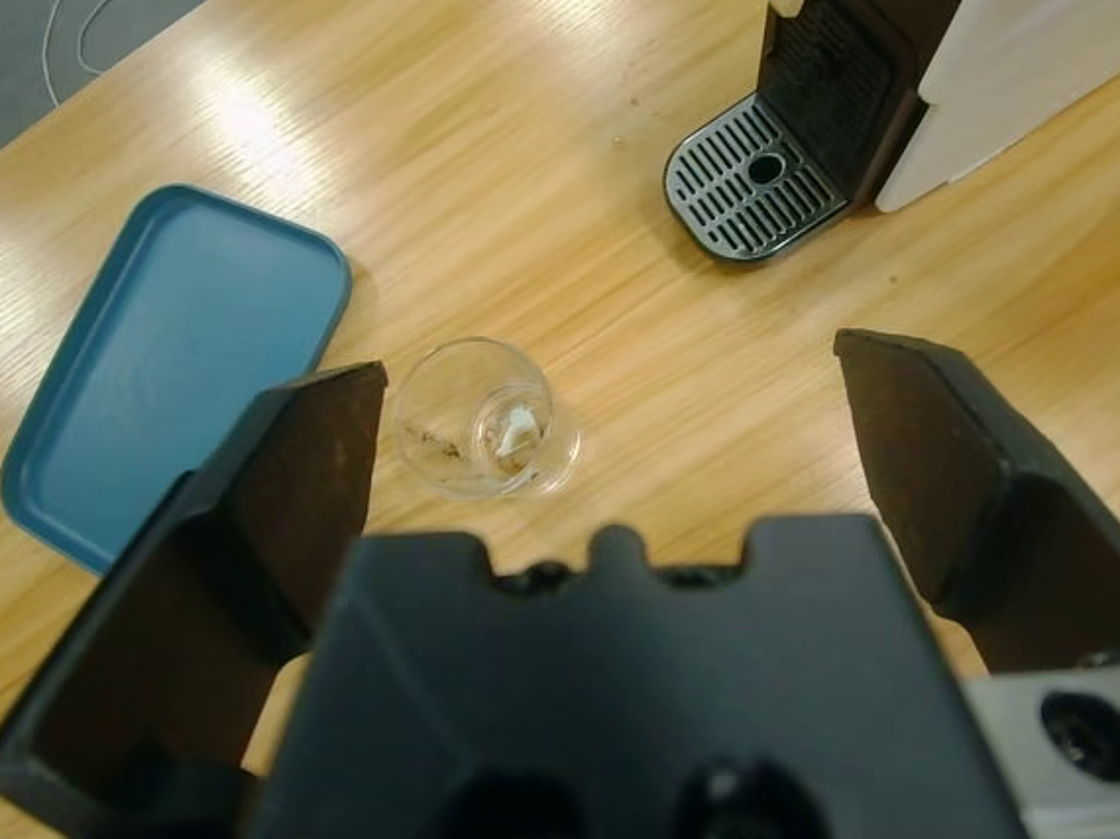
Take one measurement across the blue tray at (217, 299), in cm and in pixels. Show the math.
True span ≈ 24.3 cm
Edge pixels: (77, 560), (263, 213)
Span in pixels = sqrt((263 - 77)^2 + (560 - 213)^2) = 394 px
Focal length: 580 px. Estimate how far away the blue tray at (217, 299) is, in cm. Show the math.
Depth = focal length * true span / span in pixels = 580 * 24.3 / 394 = 35.8 cm
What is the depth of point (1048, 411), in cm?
29.9
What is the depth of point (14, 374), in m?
0.384
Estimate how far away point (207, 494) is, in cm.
7.2
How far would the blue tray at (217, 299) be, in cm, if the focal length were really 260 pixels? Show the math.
Depth = focal length * true span / span in pixels = 260 * 24.3 / 394 = 16.0 cm
